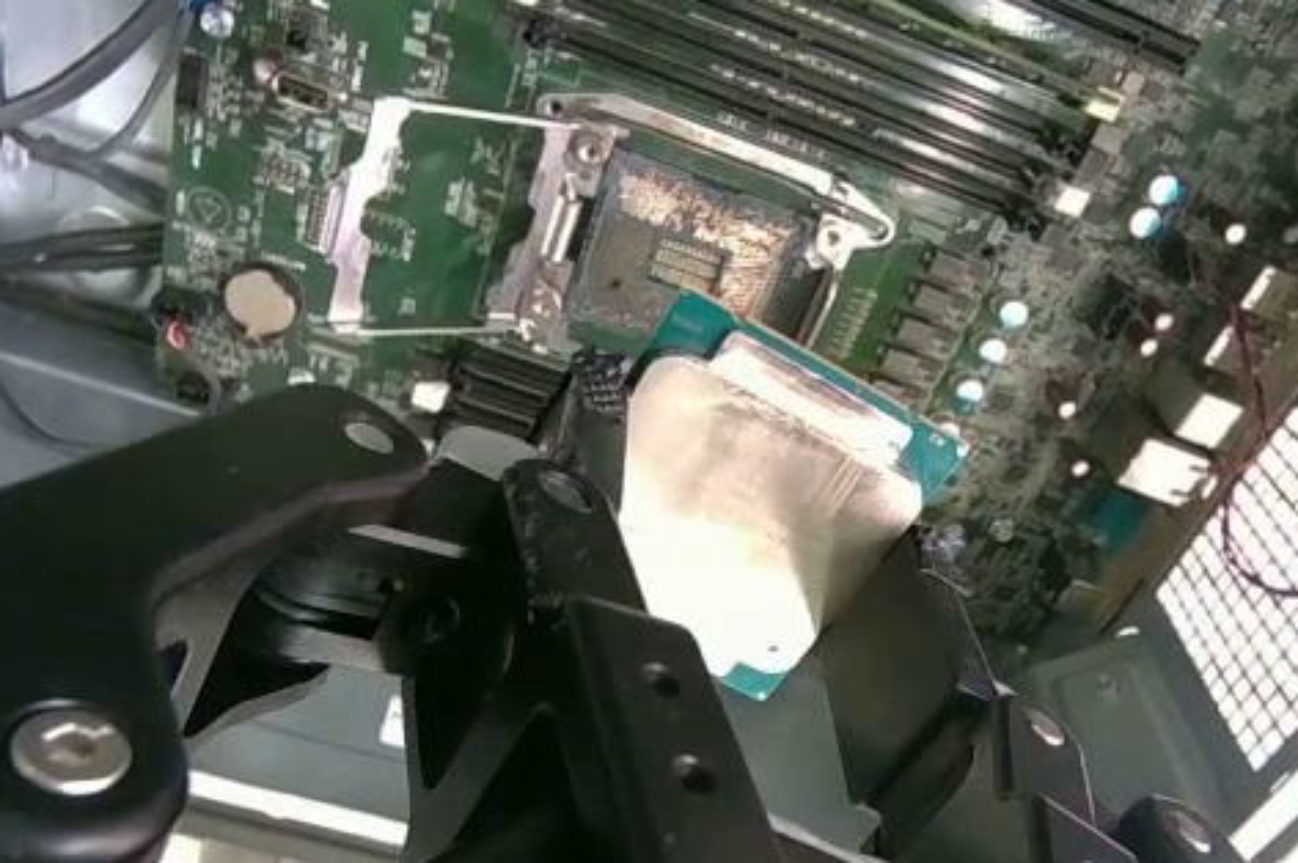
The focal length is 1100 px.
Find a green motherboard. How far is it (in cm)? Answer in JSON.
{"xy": [974, 149], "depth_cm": 28.8}
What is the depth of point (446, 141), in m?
0.292
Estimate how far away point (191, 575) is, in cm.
7.9
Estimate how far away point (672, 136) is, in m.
0.287
